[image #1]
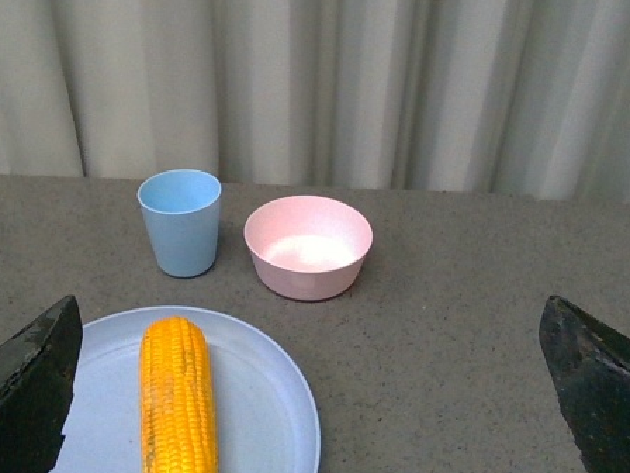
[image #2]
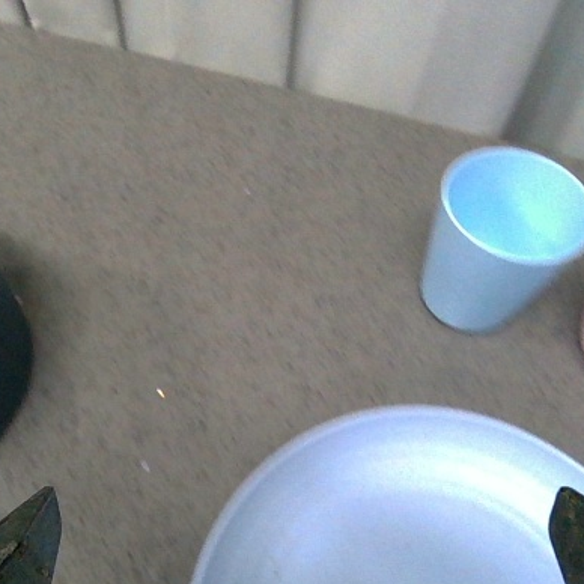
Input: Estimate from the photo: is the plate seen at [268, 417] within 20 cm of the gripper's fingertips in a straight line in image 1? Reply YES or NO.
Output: NO
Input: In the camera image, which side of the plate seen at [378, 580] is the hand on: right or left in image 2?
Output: left
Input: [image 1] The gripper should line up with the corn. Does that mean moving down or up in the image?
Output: down
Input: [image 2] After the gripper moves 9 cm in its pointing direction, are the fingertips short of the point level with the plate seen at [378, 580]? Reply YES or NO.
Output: YES
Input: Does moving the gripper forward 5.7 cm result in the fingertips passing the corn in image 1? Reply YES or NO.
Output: NO
